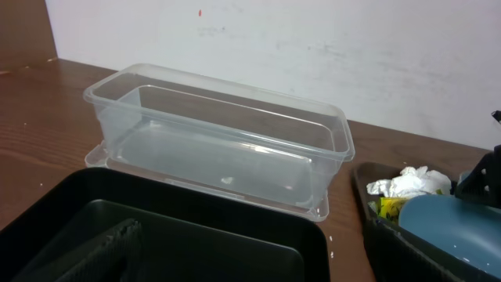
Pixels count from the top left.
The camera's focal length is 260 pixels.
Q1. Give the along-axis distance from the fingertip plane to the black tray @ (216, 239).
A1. Looks like 13.0 centimetres.

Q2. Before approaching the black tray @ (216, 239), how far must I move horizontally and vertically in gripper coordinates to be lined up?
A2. It's 3.8 centimetres to the left and 14.5 centimetres down.

